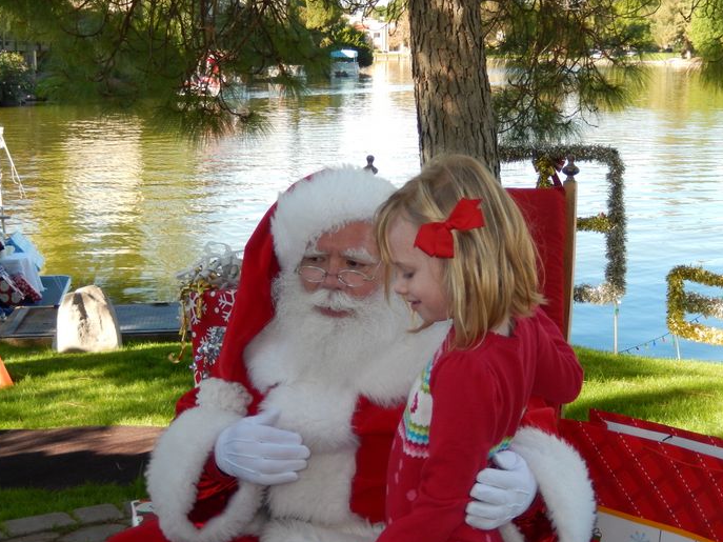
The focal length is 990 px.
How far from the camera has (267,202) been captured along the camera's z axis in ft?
65.9

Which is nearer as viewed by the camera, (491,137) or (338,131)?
(491,137)

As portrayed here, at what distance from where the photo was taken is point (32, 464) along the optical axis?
4.28m

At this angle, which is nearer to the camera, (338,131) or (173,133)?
(173,133)

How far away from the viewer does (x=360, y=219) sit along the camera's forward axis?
7.71ft

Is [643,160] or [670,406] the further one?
[643,160]

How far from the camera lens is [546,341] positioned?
6.31ft

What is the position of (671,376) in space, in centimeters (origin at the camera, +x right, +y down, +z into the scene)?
(190, 64, 607)

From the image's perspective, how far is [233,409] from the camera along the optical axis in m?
2.39

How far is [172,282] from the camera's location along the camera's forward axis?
14.3 metres

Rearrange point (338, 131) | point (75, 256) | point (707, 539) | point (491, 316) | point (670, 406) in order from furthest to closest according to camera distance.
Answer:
point (338, 131) > point (75, 256) > point (670, 406) > point (707, 539) > point (491, 316)

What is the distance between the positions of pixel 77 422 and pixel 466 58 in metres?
2.68

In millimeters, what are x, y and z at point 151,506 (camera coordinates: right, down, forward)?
(-566, 633, 2660)

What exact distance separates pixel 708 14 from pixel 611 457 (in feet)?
13.8

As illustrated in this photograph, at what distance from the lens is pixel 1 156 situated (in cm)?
2667

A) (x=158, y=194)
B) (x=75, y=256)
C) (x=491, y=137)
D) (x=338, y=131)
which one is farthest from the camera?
(x=338, y=131)

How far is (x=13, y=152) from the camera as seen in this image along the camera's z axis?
28105mm

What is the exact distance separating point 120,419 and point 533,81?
10.6 feet

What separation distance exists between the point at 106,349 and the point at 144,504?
4.77m

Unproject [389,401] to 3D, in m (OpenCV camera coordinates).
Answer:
(0.07, 0.30, 2.28)

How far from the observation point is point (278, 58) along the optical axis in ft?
16.7

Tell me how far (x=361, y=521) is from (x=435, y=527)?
59cm

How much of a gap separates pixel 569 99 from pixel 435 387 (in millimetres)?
5002
